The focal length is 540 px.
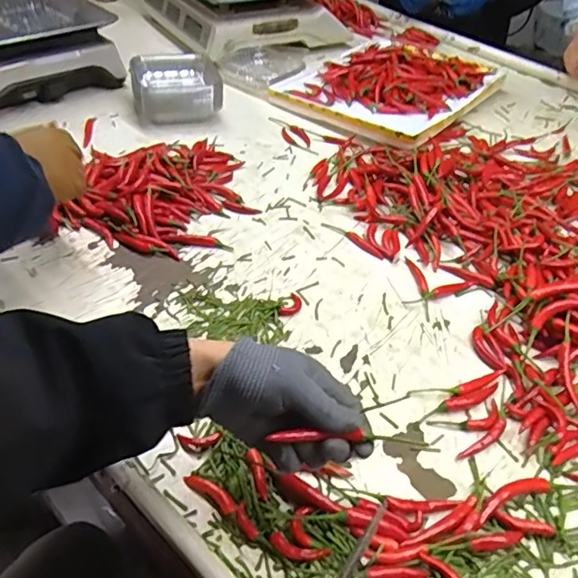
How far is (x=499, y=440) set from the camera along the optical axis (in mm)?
508

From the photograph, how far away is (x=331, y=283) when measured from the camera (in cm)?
65.4

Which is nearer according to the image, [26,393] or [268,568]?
[26,393]

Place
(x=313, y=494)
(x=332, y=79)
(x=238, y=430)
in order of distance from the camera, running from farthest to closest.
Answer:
1. (x=332, y=79)
2. (x=313, y=494)
3. (x=238, y=430)

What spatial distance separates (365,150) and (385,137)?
41mm

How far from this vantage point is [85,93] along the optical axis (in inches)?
37.07

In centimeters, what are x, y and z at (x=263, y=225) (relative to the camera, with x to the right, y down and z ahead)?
(-3.4, -8.6, 73.0)

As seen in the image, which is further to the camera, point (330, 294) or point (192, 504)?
point (330, 294)

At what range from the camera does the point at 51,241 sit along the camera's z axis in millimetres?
654

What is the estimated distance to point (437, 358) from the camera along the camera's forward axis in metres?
0.584

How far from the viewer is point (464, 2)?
1298mm

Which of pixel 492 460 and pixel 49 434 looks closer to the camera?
pixel 49 434

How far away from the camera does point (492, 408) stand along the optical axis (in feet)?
1.748

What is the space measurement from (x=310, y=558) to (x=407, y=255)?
0.406 metres

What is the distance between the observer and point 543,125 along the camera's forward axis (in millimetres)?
1040

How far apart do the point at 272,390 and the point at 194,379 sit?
53mm

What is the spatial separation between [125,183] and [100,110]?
331 mm

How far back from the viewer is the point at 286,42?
1.146m

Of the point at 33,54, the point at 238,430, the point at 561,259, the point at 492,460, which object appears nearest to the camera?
the point at 238,430

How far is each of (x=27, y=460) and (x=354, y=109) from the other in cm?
79.9

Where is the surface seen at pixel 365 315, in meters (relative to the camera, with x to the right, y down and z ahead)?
(0.088, 0.031, 0.621)

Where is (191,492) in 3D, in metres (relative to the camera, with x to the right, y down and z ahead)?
(-0.081, 0.169, 0.451)

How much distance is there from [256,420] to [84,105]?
30.63 inches
